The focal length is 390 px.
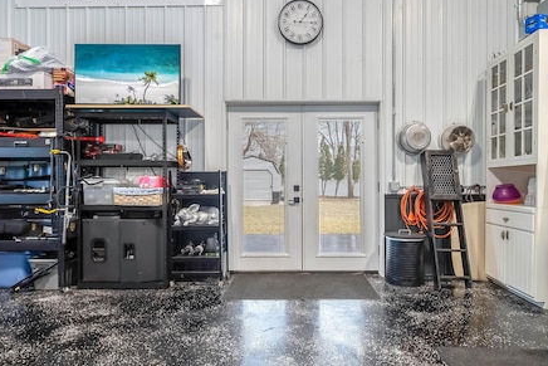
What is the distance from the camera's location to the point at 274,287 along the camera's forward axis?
400 cm

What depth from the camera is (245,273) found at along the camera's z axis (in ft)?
15.1

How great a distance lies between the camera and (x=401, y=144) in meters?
4.41

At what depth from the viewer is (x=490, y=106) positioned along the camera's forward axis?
13.4 feet

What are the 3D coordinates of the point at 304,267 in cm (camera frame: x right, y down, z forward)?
(37, 100, 461)

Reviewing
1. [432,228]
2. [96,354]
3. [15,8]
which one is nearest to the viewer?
[96,354]

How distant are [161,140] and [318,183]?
186 centimetres

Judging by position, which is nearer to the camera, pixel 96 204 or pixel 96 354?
pixel 96 354

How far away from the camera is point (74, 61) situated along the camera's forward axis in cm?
453

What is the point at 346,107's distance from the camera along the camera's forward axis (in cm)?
463

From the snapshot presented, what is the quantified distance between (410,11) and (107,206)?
389cm

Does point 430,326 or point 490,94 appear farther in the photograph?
point 490,94

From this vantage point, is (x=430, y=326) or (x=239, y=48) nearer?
(x=430, y=326)

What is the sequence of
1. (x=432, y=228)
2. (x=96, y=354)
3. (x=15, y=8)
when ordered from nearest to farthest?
1. (x=96, y=354)
2. (x=432, y=228)
3. (x=15, y=8)

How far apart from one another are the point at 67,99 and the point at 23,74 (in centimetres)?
42

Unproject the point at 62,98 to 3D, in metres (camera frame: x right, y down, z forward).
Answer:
(-2.07, -0.82, 4.11)

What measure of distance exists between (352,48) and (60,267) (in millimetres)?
3835

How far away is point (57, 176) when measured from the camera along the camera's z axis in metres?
4.12

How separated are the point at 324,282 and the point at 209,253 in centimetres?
130

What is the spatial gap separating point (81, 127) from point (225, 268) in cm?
213

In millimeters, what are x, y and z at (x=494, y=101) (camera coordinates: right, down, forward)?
(2310, -853, 3992)

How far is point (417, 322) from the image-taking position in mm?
2862

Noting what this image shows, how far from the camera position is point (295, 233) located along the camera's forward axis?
4622mm
